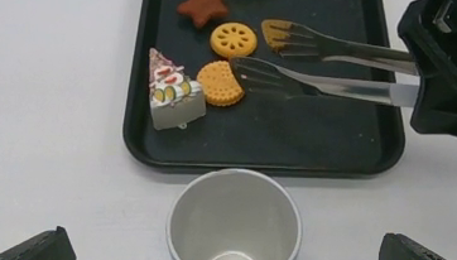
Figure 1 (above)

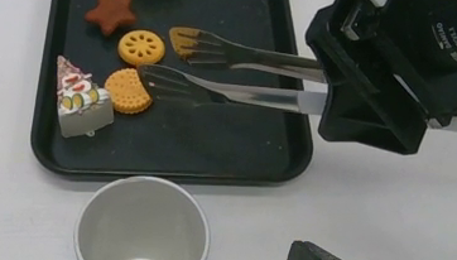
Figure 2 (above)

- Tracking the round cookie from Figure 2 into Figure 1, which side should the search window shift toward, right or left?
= right
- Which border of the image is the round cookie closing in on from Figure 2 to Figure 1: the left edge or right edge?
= right edge
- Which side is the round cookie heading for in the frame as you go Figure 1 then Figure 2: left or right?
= left
